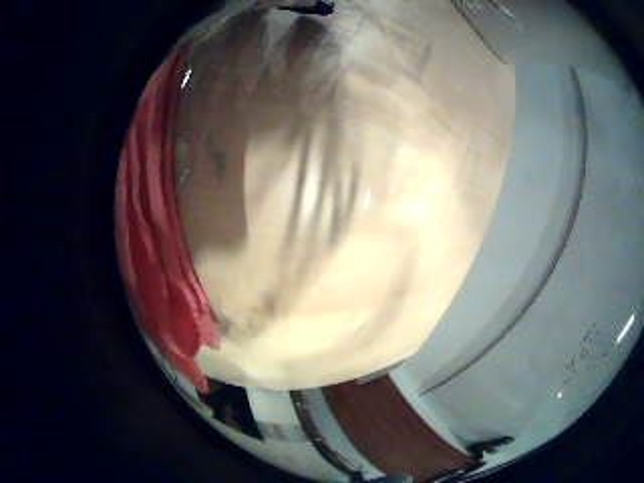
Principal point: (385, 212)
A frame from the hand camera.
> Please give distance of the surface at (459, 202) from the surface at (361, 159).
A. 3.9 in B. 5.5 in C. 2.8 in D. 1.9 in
A
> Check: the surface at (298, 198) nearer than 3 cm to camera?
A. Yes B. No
B
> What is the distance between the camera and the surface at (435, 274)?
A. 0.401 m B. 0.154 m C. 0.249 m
B
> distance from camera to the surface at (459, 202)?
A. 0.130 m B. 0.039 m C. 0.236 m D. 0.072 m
A
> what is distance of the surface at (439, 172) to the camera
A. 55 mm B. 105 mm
B
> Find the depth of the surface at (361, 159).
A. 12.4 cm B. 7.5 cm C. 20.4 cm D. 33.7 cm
B
